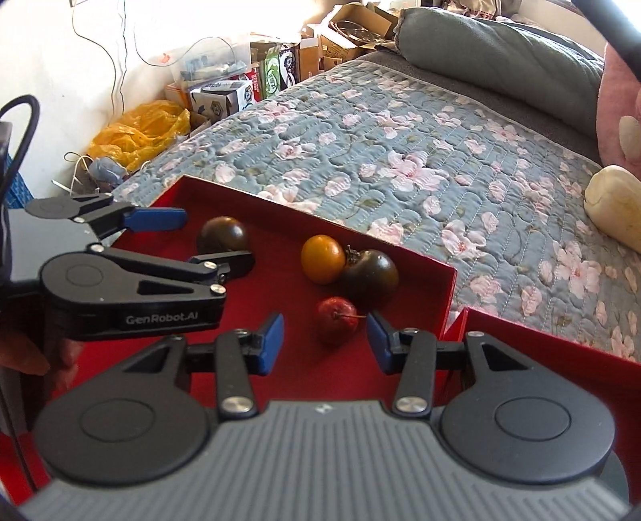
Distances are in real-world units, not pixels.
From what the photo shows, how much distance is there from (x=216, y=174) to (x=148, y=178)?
97 mm

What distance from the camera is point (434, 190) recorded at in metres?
0.28

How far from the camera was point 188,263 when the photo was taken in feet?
0.47

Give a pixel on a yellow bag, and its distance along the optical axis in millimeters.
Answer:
[140,128], 877 millimeters

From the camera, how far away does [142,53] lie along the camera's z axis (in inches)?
32.19

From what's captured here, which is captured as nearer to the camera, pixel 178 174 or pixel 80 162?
pixel 178 174

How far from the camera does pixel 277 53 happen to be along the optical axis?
3.743 ft

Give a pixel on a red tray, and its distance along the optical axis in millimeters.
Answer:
(360, 370), 169 millimeters

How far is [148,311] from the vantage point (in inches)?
4.17

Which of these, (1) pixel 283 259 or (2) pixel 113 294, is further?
(1) pixel 283 259

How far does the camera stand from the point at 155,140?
837 mm

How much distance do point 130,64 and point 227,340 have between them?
1.25 metres

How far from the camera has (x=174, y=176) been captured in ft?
0.95

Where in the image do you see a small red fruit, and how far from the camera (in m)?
[335,324], 0.169 m

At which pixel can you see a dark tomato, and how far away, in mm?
[222,235], 199 mm

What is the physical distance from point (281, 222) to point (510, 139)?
0.36m

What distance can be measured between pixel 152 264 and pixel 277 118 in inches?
11.34

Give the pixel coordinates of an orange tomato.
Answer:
(323, 259)

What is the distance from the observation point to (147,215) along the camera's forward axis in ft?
0.62

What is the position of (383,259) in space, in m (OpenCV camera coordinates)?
(0.037, 0.008, 0.184)

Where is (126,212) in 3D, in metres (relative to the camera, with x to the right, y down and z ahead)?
(-0.140, -0.024, 0.174)

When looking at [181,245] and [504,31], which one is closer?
[181,245]
